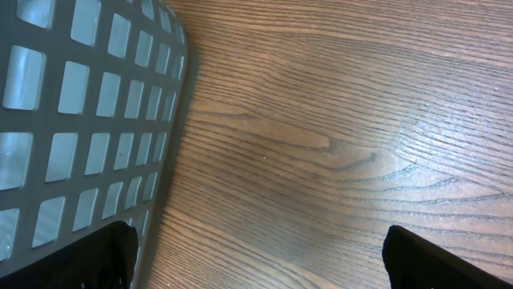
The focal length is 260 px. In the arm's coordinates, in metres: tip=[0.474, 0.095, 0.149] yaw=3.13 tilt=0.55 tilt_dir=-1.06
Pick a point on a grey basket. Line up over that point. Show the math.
Grey basket: at (98, 59)
Spot straight below the gripper: (303, 184)
Offset right in the image: about -0.095 m
Offset up in the image: about 0.080 m
Image right, in the arm's axes = (cos(yaw), sin(yaw)) = (cos(3.13), sin(3.13)) = (-1.000, 0.012)
Image up, in the arm's axes = (-sin(yaw), cos(yaw)) = (-0.012, -1.000)
Move = offset right * image right + offset up * image up = -0.095 * (-1.000, 0.012) + 0.080 * (-0.012, -1.000) = (0.094, -0.081) m
New position = tip + move = (0.474, 0.095) + (0.094, -0.081) = (0.568, 0.014) m
Distance to move = sqrt(0.094^2 + (-0.081)^2) = 0.124 m
Lined up before the move (within 0.02 m)? 0.124 >= 0.02, so no
